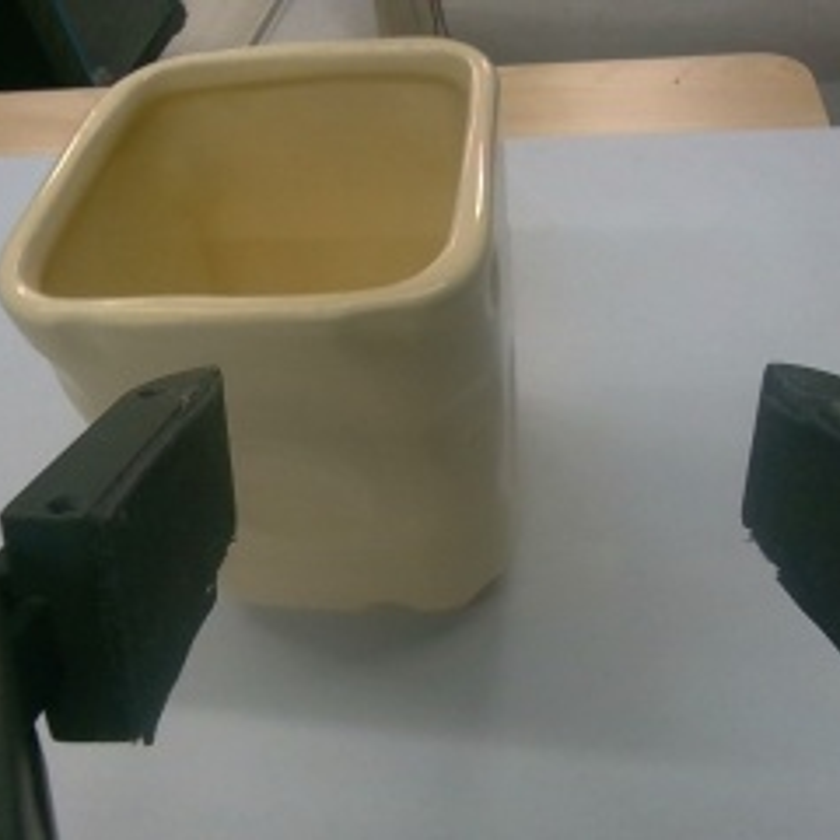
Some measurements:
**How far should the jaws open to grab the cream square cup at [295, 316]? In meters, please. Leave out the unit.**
0.076

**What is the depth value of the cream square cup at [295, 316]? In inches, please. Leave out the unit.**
4.4

